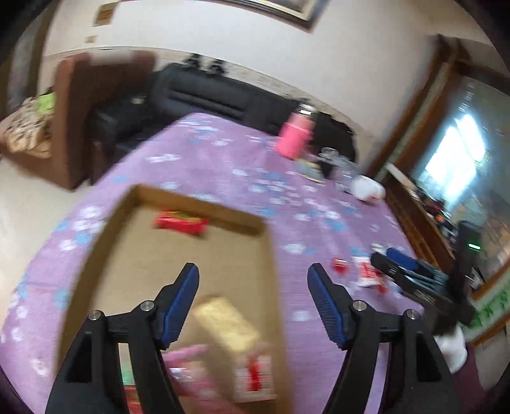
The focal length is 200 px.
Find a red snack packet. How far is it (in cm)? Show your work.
Location: (180, 221)
Opposite edges: (178, 232), (183, 212)
Apparent size = √((183 - 178)² + (232 - 212)²) = 21 px
Real size ≈ 2.7 cm
Depth = focal length × real size / apparent size = 200 × 2.7 / 21 = 25.7 cm
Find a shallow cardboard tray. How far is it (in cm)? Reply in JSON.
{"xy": [105, 229], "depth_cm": 17.0}
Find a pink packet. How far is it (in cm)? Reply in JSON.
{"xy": [187, 357], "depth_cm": 13.3}
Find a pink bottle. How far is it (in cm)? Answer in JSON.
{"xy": [294, 135], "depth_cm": 55.3}
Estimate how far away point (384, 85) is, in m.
1.242
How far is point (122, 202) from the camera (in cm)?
20.3
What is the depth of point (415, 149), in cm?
112.6
